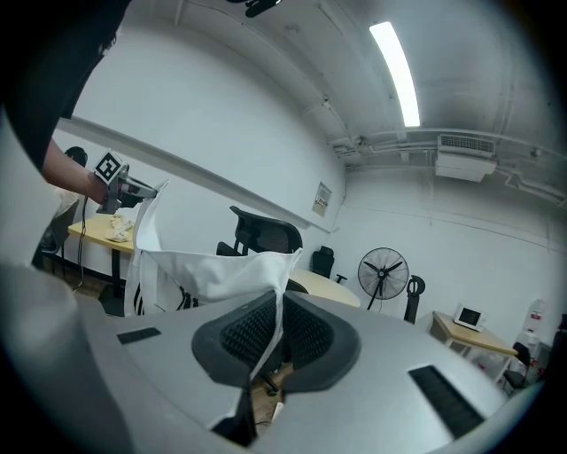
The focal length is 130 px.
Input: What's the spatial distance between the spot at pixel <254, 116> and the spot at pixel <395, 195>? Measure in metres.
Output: About 2.62 m.
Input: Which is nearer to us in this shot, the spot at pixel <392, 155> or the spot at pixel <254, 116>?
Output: The spot at pixel <254, 116>.
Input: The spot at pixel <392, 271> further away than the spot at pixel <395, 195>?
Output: No.
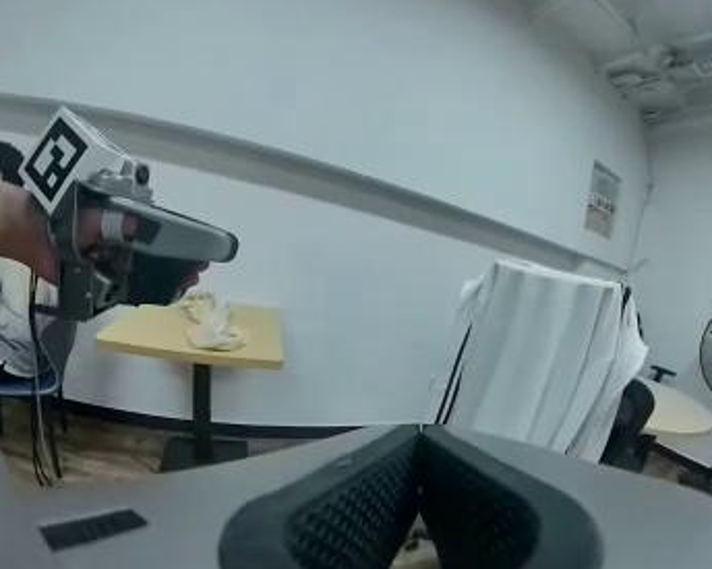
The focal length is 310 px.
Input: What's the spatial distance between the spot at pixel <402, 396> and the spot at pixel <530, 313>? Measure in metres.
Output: About 1.48 m.
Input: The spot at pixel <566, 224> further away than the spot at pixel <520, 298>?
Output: Yes.
